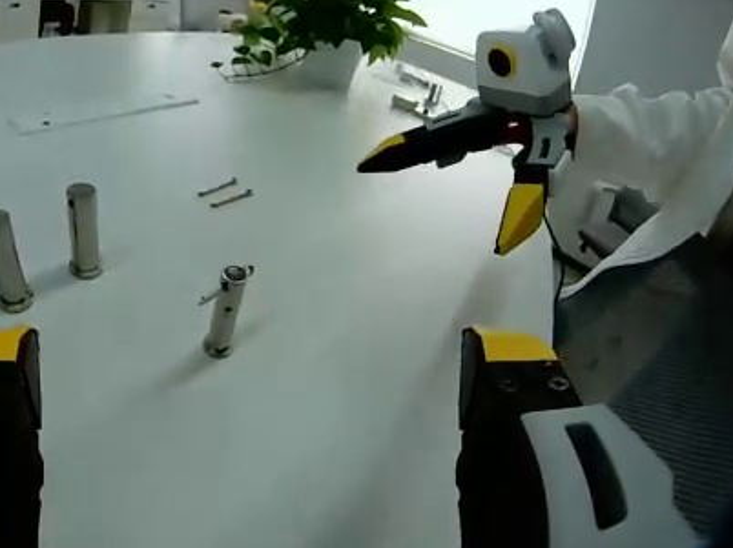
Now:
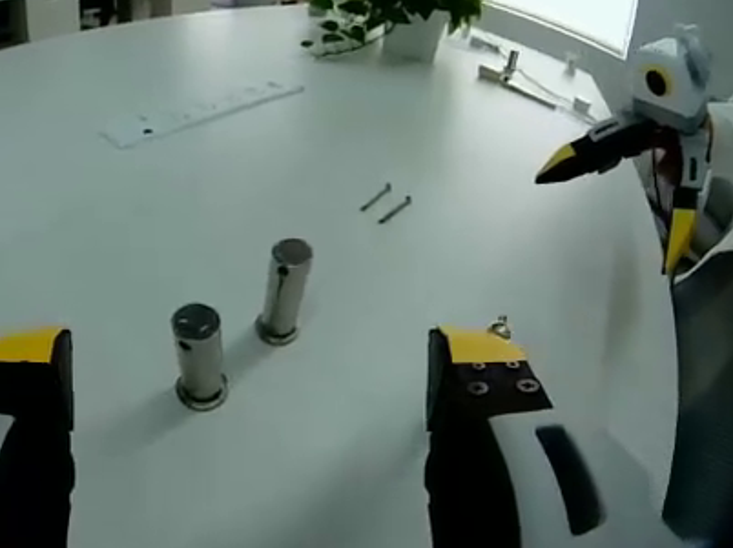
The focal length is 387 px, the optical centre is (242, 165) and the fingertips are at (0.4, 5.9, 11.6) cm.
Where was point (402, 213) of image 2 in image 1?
[239, 203]
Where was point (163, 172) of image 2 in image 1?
[51, 157]
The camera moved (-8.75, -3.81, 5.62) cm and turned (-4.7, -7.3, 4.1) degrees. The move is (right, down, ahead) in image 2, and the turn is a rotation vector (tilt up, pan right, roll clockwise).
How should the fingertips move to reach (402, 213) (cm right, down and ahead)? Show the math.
Match in image 1: (239, 203)
Lens distortion: too large to triangulate
Depth ≈ 31.1 cm
Right of the camera ≈ 13.7 cm
Down from the camera ≈ 4.2 cm
From the fingertips = (right, down, depth) - fingertips = (13.7, 4.2, 31.1) - (0.4, 5.9, 11.6) = (13.3, -1.7, 19.5) cm
If I closed now, would that point be between the fingertips? no
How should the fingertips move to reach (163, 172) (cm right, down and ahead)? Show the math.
Match in image 1: (51, 157)
Lens distortion: too large to triangulate
Depth ≈ 34.5 cm
Right of the camera ≈ -7.2 cm
Down from the camera ≈ 0.6 cm
From the fingertips = (right, down, depth) - fingertips = (-7.2, 0.6, 34.5) - (0.4, 5.9, 11.6) = (-7.6, -5.3, 22.9) cm
If I closed now, would that point be between the fingertips? no
